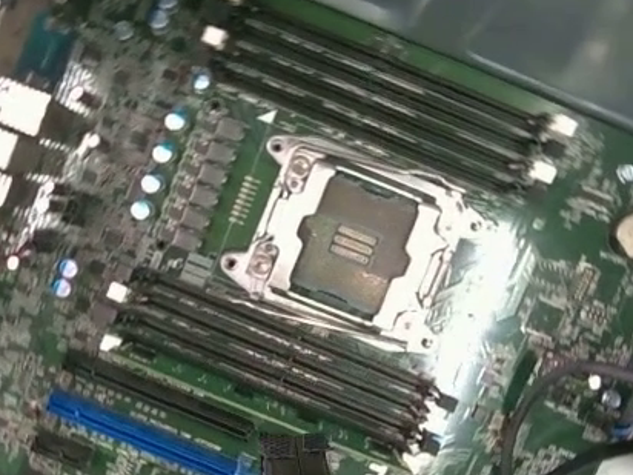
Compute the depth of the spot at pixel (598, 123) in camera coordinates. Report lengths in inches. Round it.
Roughly 11 inches.
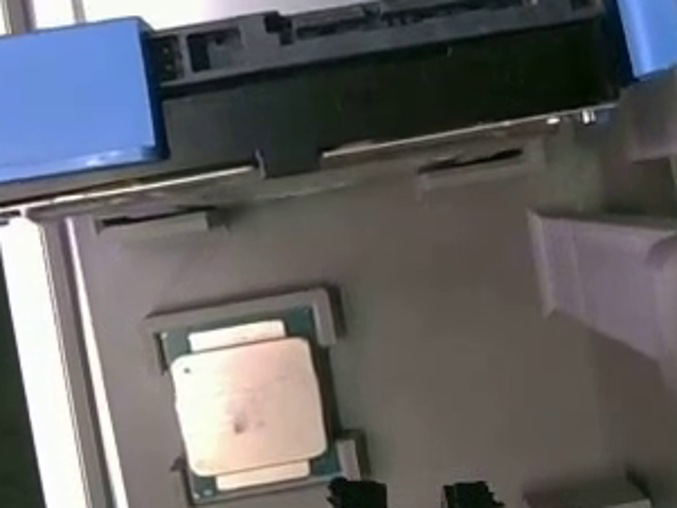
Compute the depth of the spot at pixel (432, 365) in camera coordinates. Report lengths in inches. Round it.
Roughly 11 inches.
